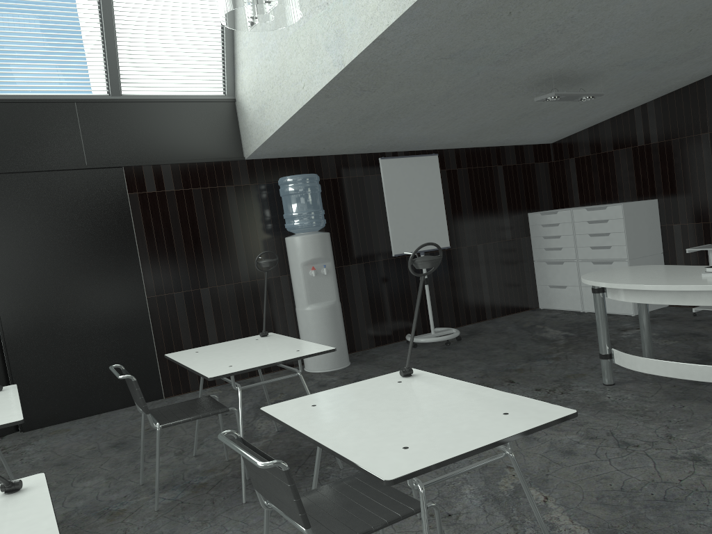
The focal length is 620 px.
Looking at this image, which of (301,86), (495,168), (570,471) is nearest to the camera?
(570,471)

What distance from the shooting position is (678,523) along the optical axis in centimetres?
241

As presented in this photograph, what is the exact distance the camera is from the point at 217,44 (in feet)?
17.8

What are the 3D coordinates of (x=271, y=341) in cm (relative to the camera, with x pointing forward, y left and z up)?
(372, 51, -45)

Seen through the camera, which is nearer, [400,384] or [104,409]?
[400,384]

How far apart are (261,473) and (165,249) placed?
12.2ft

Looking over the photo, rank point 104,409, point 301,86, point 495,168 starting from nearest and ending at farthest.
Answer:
point 301,86 < point 104,409 < point 495,168

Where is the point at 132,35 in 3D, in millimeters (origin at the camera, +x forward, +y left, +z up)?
(5051, 1831, 1900)

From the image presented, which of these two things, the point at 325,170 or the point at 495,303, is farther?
the point at 495,303

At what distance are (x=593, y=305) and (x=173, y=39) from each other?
5.02 m

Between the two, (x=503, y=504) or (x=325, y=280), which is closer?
(x=503, y=504)

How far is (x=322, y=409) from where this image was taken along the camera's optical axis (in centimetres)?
220

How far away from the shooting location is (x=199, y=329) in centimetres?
542

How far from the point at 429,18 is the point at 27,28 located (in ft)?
10.2

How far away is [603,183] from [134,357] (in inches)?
212

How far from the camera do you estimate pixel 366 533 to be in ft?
5.96

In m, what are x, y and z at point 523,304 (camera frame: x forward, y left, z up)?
(7.40, -2.02, -0.45)

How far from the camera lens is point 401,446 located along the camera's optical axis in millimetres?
1770

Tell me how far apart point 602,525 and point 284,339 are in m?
1.98

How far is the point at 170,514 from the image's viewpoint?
303cm

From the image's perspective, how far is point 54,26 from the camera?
475 cm

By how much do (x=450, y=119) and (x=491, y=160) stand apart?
165cm

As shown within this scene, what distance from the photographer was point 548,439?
3.38 m
